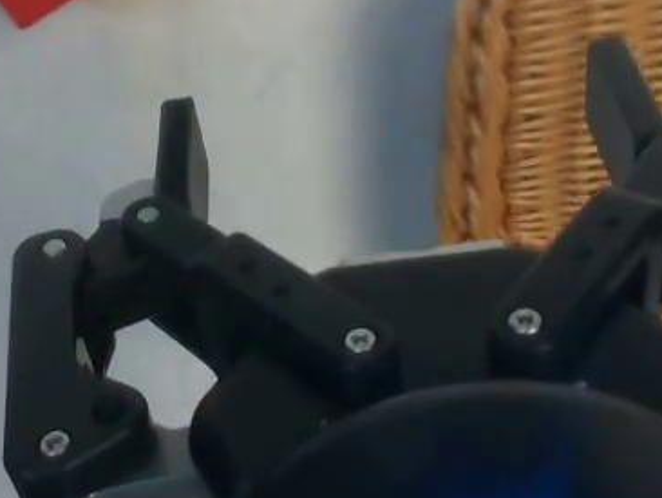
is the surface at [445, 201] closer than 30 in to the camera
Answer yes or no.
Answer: Yes
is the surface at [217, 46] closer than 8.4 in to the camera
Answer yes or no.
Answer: No
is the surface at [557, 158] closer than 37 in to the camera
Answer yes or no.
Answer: Yes
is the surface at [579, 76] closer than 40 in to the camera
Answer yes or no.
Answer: Yes
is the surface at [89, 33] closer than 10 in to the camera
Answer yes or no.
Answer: No
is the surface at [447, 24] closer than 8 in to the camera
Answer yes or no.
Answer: No
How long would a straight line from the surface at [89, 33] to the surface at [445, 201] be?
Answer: Around 5.7 in
